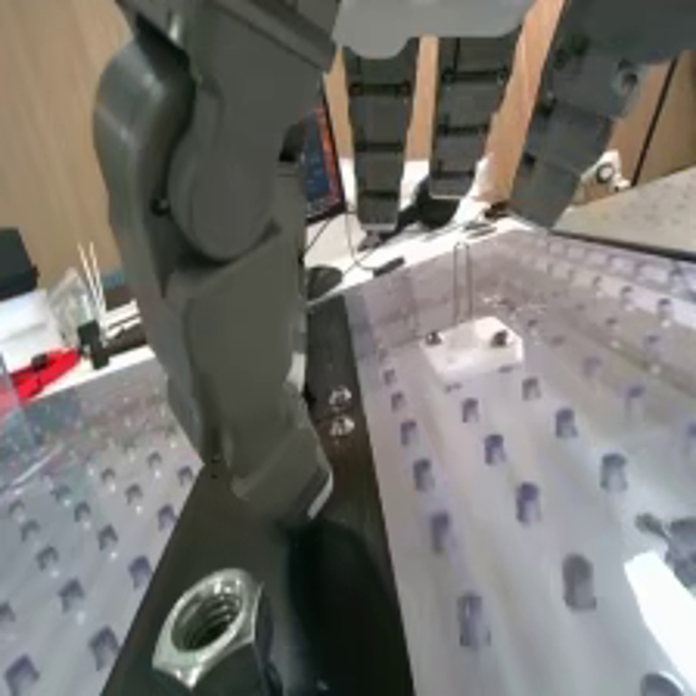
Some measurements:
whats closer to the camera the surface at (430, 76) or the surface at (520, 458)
surface at (520, 458)
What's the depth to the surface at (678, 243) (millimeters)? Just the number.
244
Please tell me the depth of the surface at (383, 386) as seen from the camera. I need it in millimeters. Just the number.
201
